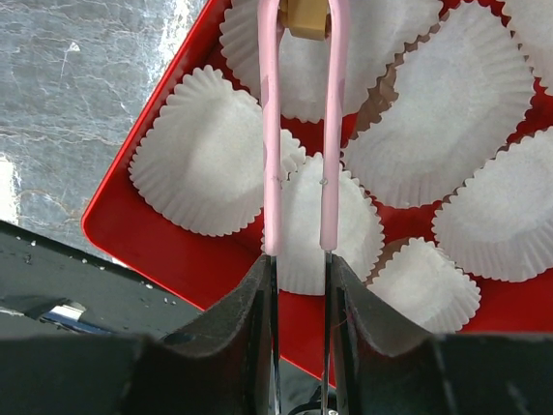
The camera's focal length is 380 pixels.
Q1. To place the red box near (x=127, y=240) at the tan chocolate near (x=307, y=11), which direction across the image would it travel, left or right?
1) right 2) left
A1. 1)

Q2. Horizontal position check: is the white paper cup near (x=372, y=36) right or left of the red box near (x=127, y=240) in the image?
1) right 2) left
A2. 1)

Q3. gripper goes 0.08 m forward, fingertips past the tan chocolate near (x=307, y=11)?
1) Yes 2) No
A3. 1)

